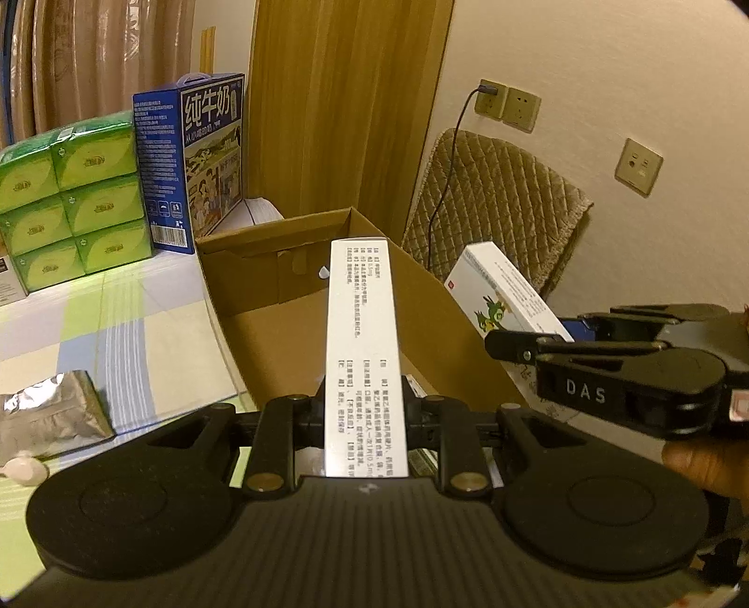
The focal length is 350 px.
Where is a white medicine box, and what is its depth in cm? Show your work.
Position in the image: (363, 346)
Opposite edges: (325, 357), (399, 357)
Span in pixels = 399 - 325 = 74 px
Real span ~ 2.4 cm
Depth = focal length * real span / span in pixels = 350 * 2.4 / 74 = 11.4 cm
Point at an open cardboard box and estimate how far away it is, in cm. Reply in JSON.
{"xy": [262, 337], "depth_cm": 43.4}
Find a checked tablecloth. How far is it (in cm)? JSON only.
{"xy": [117, 318], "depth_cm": 40.9}
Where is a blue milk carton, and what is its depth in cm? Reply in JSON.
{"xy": [197, 159], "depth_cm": 47.8}
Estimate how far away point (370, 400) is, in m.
0.105
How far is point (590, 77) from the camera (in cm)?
49.1
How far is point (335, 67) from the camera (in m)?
0.628
